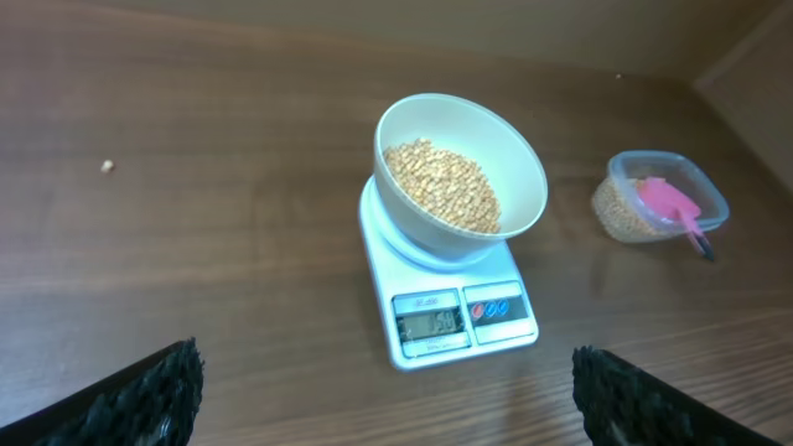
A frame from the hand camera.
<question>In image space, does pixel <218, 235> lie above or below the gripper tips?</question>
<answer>Above.</answer>
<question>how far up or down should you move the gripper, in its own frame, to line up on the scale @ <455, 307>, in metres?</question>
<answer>down: 0.161</answer>
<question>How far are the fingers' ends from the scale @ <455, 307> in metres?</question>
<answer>0.286</answer>
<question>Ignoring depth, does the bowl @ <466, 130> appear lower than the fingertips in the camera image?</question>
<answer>No.</answer>
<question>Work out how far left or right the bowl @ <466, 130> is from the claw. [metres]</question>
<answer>right: 0.072</answer>
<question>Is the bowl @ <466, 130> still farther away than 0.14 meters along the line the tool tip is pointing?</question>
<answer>Yes.</answer>
